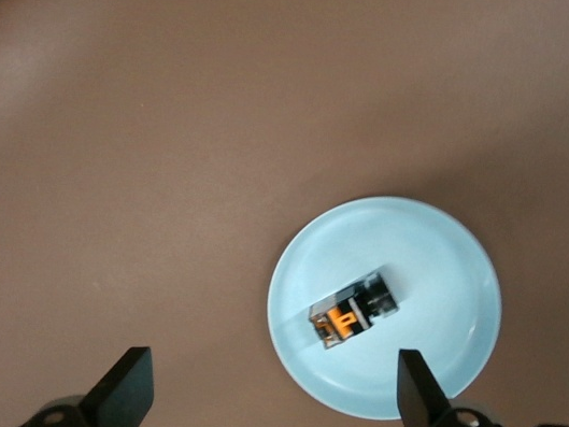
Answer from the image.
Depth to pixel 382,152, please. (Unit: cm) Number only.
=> 33.7
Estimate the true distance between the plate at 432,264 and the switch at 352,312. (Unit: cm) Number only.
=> 7.9
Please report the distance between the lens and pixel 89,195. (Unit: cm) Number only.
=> 37.1
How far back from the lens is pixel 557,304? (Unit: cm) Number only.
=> 33.3
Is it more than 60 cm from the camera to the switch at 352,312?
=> No
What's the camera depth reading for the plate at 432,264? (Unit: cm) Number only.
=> 33.5
